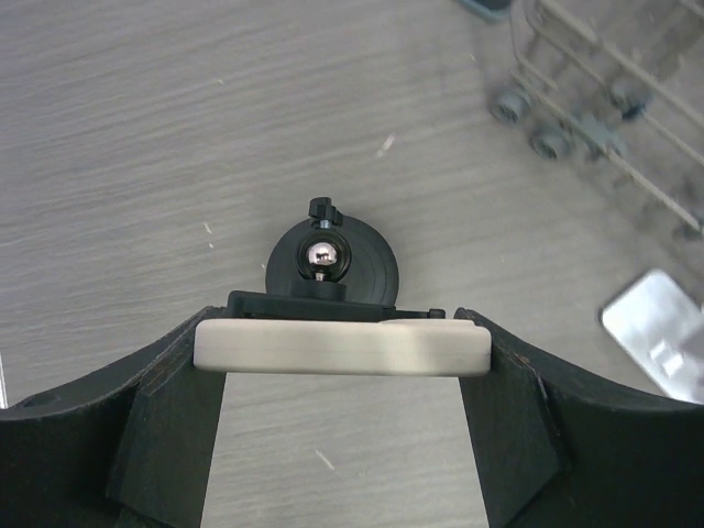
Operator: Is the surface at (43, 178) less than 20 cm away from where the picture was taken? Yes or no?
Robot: no
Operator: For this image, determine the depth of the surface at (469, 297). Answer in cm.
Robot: 38.2 cm
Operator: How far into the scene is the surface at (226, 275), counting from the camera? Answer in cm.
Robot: 41.1 cm
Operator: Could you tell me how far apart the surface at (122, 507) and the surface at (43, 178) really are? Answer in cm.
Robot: 47.7 cm
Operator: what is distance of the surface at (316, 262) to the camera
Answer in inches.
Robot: 7.7 in
